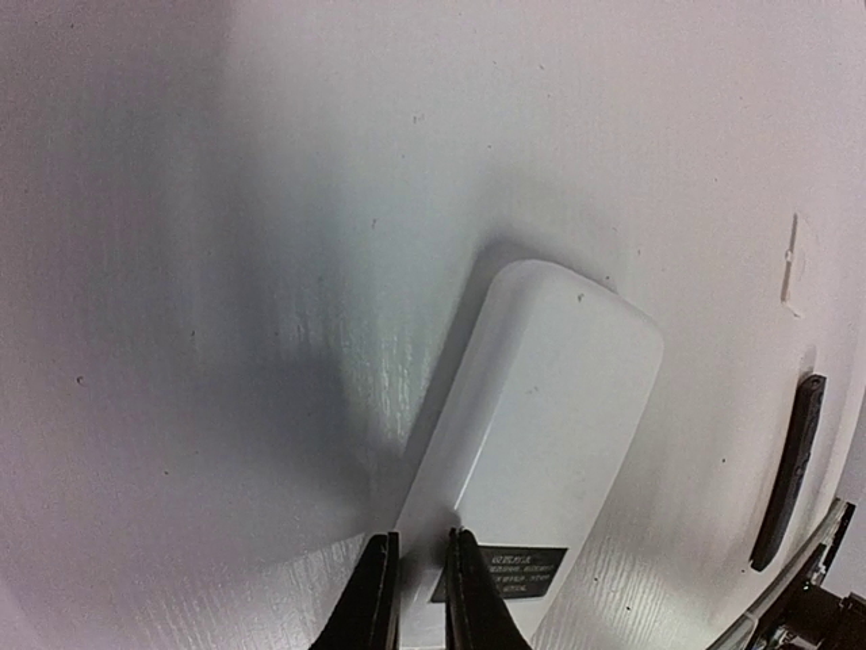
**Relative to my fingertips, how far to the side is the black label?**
right 1.0 inches

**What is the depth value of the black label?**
4.0 inches

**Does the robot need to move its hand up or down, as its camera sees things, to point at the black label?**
down

